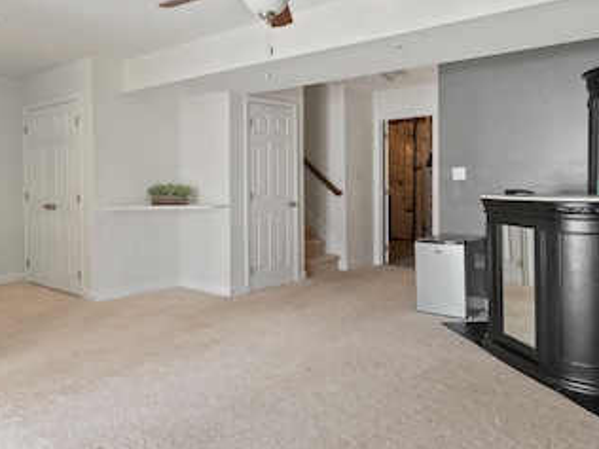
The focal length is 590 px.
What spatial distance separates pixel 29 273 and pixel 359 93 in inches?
186

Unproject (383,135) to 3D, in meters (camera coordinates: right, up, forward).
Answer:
(1.10, 1.22, 8.18)

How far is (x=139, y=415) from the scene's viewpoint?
2932 millimetres

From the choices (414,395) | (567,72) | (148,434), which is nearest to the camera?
(148,434)

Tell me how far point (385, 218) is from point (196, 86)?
3.54 metres

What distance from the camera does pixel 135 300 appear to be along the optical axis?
18.6 ft

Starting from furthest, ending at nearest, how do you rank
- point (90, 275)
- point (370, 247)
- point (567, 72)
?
point (370, 247), point (90, 275), point (567, 72)

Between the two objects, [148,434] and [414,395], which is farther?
[414,395]

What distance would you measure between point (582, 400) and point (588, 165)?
1953mm

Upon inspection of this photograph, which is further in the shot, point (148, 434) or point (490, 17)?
point (490, 17)

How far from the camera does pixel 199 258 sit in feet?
20.7

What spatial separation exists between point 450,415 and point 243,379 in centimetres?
114

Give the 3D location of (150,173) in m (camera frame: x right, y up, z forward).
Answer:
(-1.60, 0.55, 6.13)

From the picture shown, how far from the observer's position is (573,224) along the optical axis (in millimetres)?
3419

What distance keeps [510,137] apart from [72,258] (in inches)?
168

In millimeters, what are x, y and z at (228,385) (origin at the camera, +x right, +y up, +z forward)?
(-420, -913, 3403)

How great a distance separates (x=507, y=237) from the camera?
3925 mm

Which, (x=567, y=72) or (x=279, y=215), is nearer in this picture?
(x=567, y=72)

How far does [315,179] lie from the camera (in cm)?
784

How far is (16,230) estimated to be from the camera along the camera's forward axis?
652 cm

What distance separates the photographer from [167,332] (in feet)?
14.8

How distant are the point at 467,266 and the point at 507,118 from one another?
49.5 inches

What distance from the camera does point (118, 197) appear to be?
580 cm
